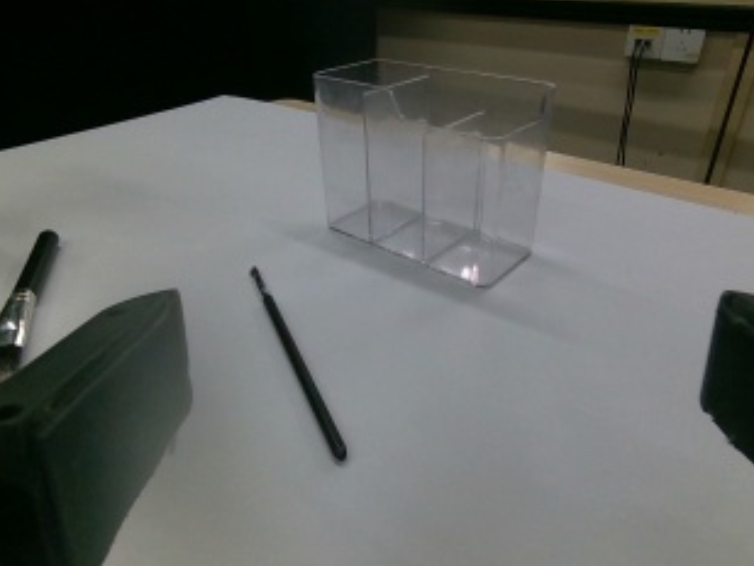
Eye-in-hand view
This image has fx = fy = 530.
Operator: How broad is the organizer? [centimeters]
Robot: 13.4 cm.
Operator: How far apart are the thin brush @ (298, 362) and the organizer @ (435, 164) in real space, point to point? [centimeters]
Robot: 12.0 cm.
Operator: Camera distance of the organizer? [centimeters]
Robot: 27.4 cm.
